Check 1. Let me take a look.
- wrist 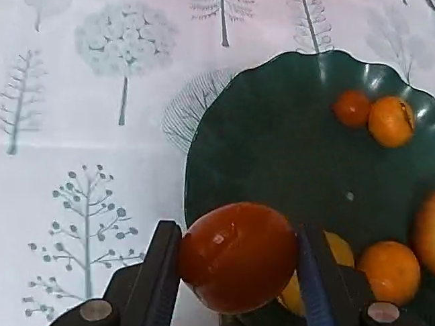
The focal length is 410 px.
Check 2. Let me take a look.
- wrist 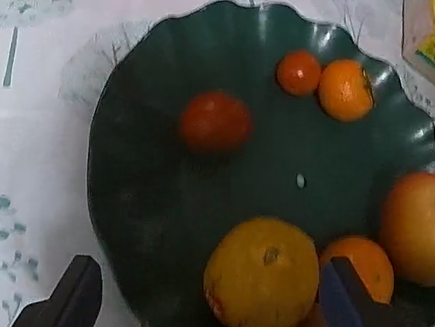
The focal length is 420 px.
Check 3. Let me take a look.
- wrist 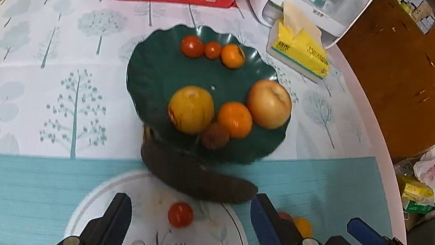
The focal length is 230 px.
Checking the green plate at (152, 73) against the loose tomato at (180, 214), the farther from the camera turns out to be the green plate.
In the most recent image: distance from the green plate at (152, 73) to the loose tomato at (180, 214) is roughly 18.6 cm
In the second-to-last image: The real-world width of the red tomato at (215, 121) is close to 3.7 cm.
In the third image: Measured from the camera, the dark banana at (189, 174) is 23.5 cm away.
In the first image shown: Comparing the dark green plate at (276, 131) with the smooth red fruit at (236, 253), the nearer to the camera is the smooth red fruit.
